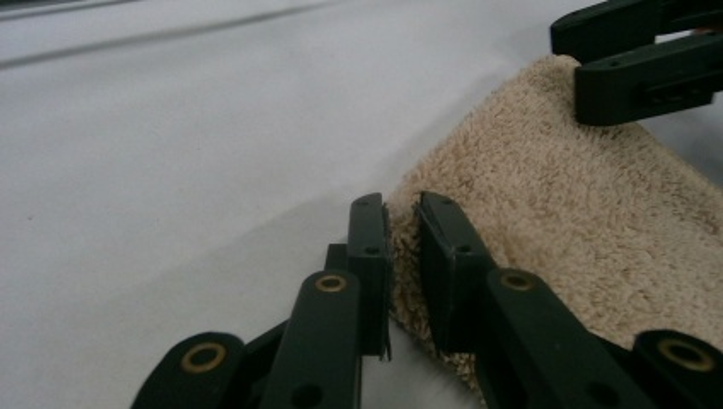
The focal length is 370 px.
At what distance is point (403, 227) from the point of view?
9.8 centimetres

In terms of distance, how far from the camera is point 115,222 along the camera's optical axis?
3.82 inches

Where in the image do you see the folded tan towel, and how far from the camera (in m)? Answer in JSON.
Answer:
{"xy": [589, 222], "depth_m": 0.117}

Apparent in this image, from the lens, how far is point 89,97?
4.38 inches

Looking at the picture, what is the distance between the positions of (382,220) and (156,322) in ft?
0.20

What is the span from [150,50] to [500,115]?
12.6 cm

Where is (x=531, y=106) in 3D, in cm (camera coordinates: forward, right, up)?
(14.4, 6.6, 3.8)

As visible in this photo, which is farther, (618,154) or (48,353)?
(618,154)

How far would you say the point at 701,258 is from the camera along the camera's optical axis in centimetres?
11.9

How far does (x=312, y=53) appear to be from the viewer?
0.14 metres

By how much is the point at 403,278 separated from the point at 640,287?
0.230 feet

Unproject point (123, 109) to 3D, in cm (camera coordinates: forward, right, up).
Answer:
(11.2, -7.3, 2.9)

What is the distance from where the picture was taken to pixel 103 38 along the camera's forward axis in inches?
4.82

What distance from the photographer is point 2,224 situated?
0.09 metres

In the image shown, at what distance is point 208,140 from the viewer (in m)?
0.12

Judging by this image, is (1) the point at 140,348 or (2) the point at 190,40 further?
(2) the point at 190,40

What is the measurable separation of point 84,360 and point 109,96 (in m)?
0.08

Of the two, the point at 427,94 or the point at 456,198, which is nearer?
the point at 456,198
